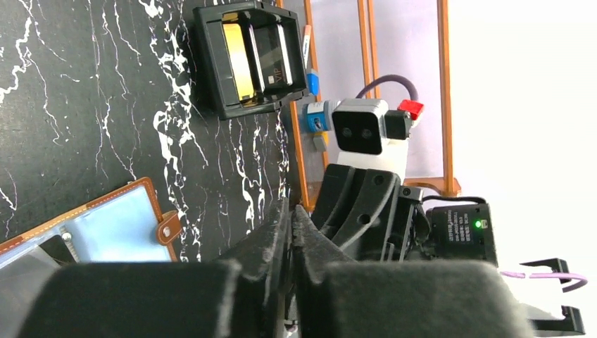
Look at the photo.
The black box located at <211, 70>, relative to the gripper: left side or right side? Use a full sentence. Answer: Relative to my fingers, the black box located at <211, 70> is on my left.
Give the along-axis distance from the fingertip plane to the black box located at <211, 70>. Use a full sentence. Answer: The fingertips would come level with the black box located at <211, 70> after a forward move of 219 mm.
